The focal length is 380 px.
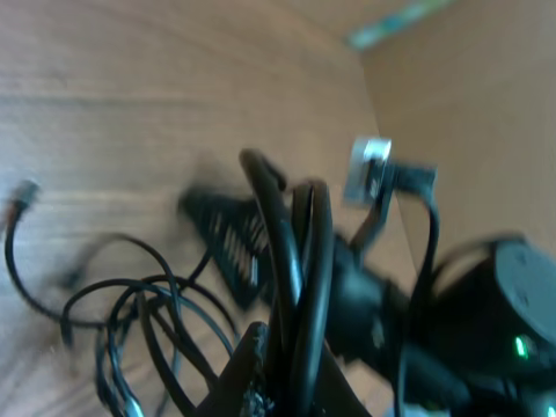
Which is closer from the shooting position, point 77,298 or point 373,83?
point 77,298

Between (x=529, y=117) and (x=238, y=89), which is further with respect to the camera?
(x=529, y=117)

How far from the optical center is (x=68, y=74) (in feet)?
1.240

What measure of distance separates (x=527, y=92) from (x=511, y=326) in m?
0.765

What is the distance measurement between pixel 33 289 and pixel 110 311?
0.068 meters

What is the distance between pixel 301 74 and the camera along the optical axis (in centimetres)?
73.2

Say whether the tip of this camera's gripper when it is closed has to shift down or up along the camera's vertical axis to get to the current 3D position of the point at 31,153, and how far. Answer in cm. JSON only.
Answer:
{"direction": "up", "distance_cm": 8.2}

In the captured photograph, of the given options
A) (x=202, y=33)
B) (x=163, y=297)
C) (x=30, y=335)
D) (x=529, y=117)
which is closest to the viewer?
(x=30, y=335)

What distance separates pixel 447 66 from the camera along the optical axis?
845 millimetres

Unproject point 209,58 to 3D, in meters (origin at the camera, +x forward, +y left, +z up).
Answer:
(0.538, 0.098, 0.213)

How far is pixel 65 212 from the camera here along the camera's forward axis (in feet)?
1.131

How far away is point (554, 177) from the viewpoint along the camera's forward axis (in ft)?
2.395

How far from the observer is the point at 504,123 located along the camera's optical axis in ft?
2.552

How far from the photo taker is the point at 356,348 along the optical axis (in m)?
0.229

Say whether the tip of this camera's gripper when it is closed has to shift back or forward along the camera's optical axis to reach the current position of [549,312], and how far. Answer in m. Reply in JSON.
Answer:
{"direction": "forward", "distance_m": 0.078}

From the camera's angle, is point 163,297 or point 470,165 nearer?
point 163,297

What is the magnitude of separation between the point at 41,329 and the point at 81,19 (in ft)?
1.029

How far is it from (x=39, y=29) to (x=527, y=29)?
85.3cm

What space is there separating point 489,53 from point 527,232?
0.390 meters

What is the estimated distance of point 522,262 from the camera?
0.619 ft

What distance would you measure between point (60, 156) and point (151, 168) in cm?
9.2

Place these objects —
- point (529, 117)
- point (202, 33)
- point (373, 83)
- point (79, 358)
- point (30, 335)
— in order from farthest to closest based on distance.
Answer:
point (373, 83)
point (529, 117)
point (202, 33)
point (79, 358)
point (30, 335)

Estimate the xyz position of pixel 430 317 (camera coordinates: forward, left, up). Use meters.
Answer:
(0.210, -0.087, -0.062)

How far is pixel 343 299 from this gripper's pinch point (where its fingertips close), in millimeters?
135

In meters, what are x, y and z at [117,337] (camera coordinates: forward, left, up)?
(0.351, 0.148, -0.120)

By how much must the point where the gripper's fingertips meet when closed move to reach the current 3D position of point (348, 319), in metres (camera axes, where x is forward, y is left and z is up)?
(0.129, -0.040, -0.033)

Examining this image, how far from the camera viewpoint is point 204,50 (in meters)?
0.536
